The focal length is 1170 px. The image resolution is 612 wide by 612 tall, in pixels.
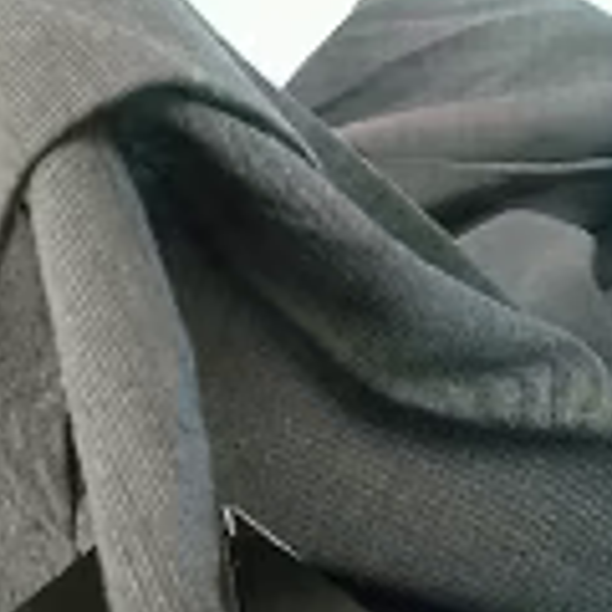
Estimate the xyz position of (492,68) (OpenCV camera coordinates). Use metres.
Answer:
(0.062, -0.079, 0.412)

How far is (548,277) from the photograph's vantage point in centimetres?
32.9

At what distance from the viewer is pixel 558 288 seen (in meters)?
0.33

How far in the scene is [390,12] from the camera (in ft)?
1.50

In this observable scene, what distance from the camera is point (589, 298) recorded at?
32.2 cm

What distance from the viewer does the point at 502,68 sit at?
1.342 feet

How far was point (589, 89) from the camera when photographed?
367mm

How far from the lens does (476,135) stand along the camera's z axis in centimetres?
37.1

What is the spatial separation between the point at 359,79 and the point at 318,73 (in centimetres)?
1.9

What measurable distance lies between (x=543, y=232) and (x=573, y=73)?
0.235ft

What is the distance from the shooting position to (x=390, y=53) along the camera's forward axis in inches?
17.29

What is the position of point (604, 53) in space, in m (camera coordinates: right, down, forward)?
(0.093, -0.079, 0.392)

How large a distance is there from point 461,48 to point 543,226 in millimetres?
105

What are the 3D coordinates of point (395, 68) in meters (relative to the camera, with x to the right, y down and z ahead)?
(0.031, -0.084, 0.433)

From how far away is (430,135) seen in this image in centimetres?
37.8
